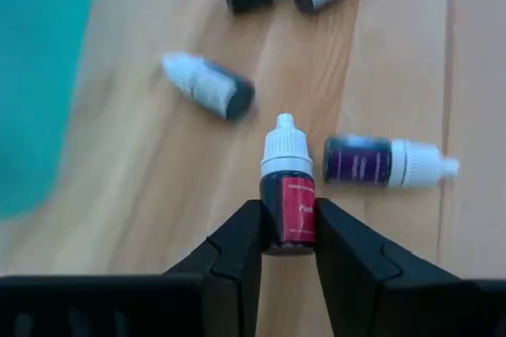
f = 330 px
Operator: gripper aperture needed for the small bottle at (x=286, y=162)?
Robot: 1.7 cm
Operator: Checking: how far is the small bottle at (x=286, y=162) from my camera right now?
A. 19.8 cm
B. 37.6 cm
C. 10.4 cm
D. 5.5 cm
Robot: C
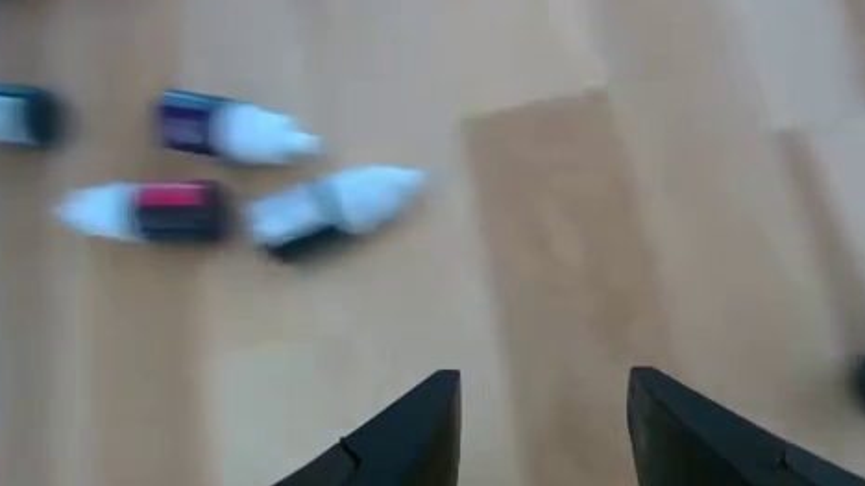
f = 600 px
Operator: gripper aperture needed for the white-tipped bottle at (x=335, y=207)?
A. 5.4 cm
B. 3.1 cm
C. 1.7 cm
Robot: C
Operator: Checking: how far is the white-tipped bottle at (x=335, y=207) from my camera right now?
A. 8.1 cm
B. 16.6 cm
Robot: B
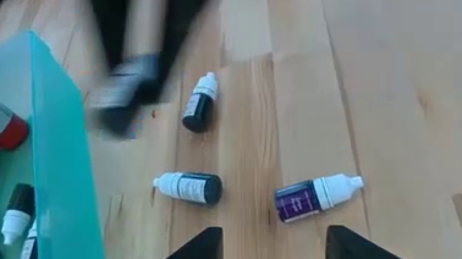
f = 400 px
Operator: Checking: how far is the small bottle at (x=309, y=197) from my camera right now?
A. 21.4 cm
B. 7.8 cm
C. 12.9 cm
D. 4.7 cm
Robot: A
